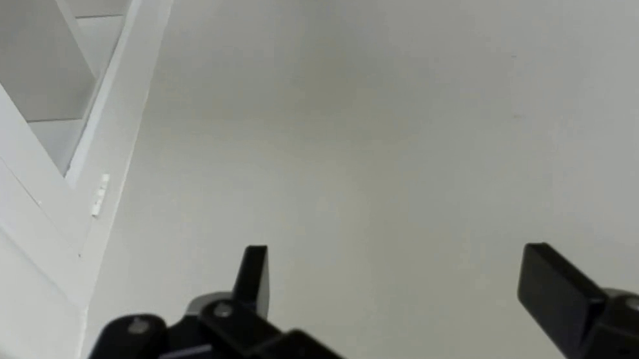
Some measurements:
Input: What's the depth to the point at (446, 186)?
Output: Along the camera's viewing axis, the point at (446, 186) is 63.3 cm out.
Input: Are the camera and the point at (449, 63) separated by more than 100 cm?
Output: no
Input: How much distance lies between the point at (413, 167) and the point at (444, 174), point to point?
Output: The real-world distance between the point at (413, 167) and the point at (444, 174) is approximately 4.2 cm.
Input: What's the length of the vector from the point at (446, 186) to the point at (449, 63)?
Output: Going straight from the point at (446, 186) to the point at (449, 63) covers 26.5 cm.
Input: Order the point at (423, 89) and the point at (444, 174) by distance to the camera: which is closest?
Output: Comparing the point at (423, 89) with the point at (444, 174), the nearer to the camera is the point at (444, 174).
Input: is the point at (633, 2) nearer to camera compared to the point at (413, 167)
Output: no
